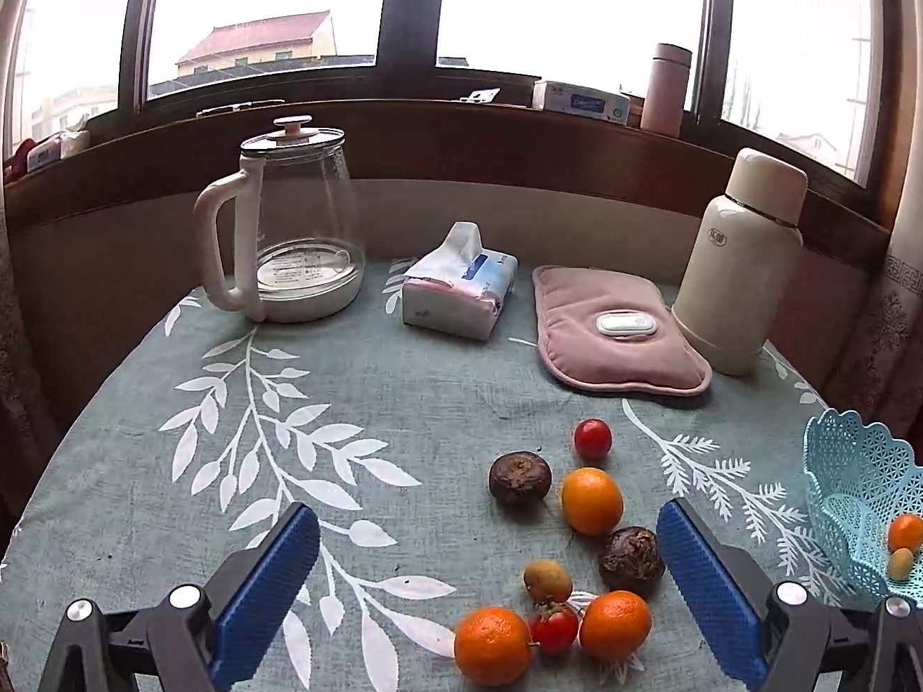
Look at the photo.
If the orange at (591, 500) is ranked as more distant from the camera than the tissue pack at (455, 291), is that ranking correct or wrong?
Wrong
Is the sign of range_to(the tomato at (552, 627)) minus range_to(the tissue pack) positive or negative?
Negative
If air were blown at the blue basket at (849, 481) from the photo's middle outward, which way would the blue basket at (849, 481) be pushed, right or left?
Right
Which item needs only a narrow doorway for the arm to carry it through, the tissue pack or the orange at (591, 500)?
The orange
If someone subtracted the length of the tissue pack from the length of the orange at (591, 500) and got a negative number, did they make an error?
No
